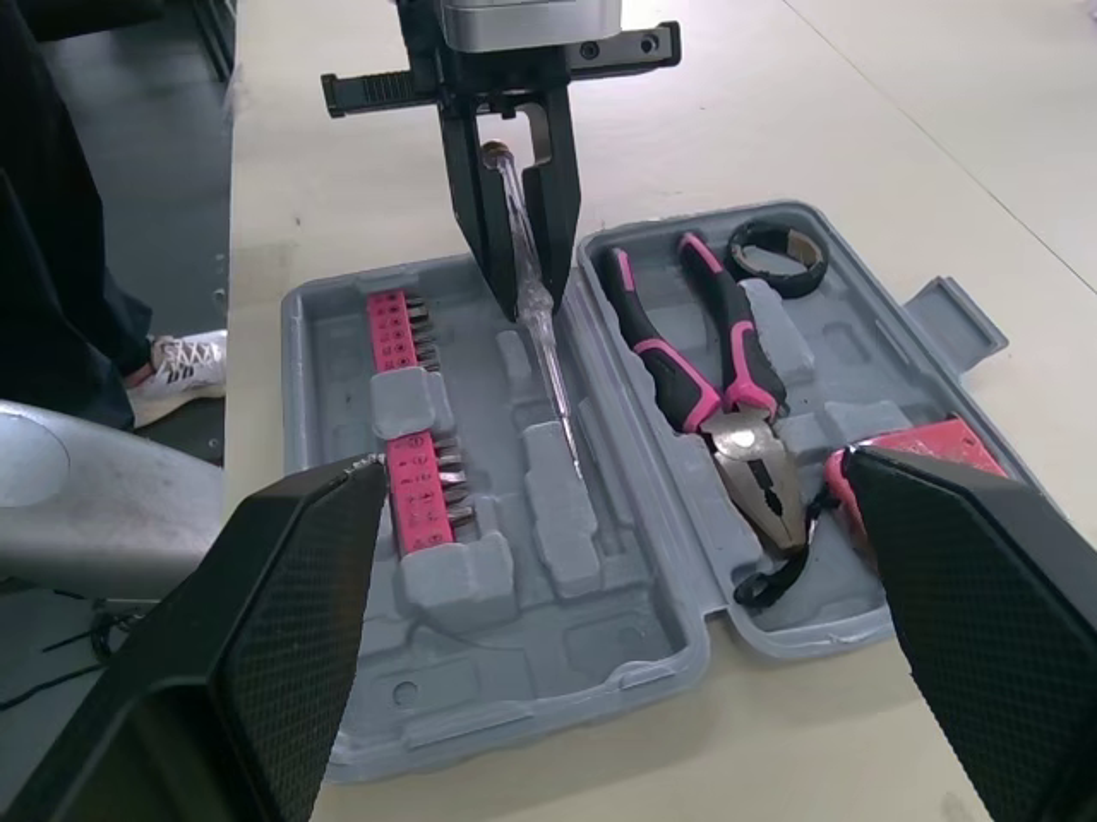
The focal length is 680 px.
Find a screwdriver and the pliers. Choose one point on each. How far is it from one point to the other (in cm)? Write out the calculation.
Screwdriver: pixel (535, 300), depth ≈ 24.2 cm
Pliers: pixel (732, 418), depth ≈ 24.4 cm
Gap across the image ≈ 8.3 cm
Depth gap = 24.4 - 24.2 = 0.2 cm
Distance = √(gap across the image² + depth gap²) = √(8.3² + 0.2²) = 8.3 cm
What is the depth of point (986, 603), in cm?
6.7
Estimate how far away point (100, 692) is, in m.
0.054
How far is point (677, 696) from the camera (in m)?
0.199
